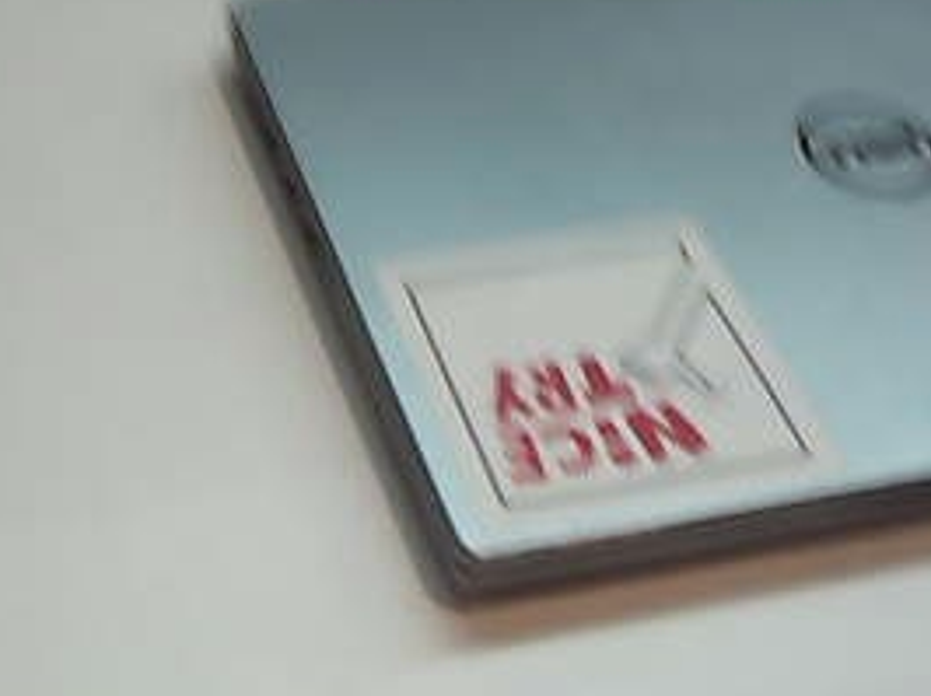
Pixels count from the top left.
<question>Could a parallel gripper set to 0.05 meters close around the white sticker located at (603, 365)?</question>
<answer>no</answer>
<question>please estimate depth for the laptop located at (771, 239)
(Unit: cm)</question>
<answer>Depth: 42.4 centimeters.</answer>
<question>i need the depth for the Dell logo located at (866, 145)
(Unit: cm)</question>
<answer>Roughly 45.4 centimeters from the viewpoint.</answer>
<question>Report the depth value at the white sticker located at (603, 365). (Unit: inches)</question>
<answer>The white sticker located at (603, 365) sits about 15.3 inches away.</answer>
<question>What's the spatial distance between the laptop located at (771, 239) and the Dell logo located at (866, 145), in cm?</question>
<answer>Best guess: 5.5 centimeters.</answer>
